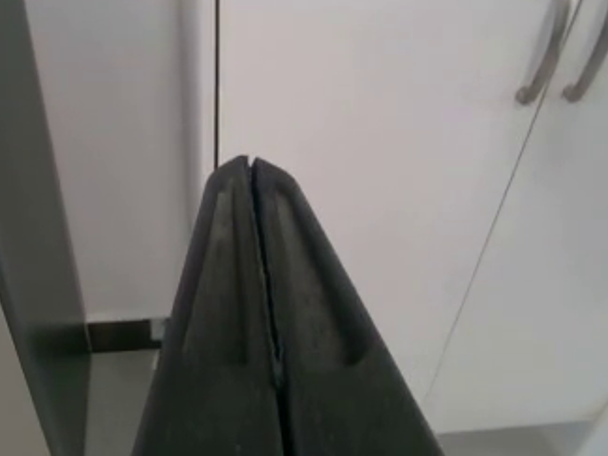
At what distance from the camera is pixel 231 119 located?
9.93 inches

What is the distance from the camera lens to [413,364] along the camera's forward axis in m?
0.397

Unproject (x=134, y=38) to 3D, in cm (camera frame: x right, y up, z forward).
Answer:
(-10.7, 12.0, 37.5)

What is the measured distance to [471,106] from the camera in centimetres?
27.4

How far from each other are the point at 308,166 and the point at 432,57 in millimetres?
67

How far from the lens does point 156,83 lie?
0.399m

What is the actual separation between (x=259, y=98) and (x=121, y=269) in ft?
1.004

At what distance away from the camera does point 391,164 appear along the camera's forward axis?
0.285m

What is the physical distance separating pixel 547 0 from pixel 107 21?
24.5 cm

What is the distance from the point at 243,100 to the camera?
0.247 metres

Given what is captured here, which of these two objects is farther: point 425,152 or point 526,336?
point 526,336

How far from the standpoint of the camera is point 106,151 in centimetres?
42.7

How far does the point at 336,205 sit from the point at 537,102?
9.5cm

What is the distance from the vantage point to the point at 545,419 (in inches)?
18.99

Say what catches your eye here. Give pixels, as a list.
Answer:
- handle (556, 44)

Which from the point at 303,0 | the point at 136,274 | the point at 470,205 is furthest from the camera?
the point at 136,274

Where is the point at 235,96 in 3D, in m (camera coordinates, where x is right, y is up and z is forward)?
(-0.028, 0.053, 0.245)
